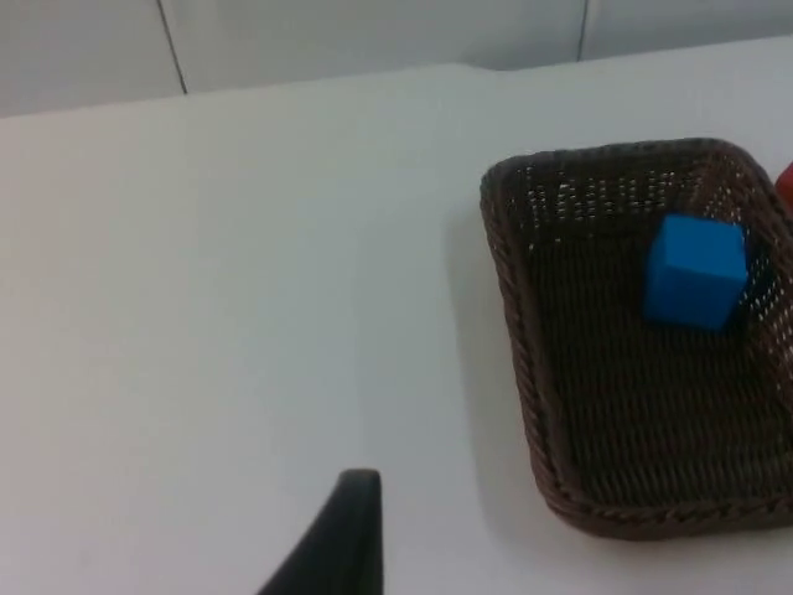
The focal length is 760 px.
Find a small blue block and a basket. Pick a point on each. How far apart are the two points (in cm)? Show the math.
Small blue block: pixel (698, 273), depth: about 46.9 cm
Basket: pixel (659, 427), depth: about 46.1 cm
Gap in the image plane: about 9.7 cm
Depth gap = 46.9 - 46.1 = 0.8 cm
Total distance = sqrt(gap in the image plane^2 + depth gap^2) = sqrt(9.7^2 + 0.8^2) = 9.7 cm
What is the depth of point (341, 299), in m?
0.558
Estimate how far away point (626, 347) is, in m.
0.503
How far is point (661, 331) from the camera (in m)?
0.509
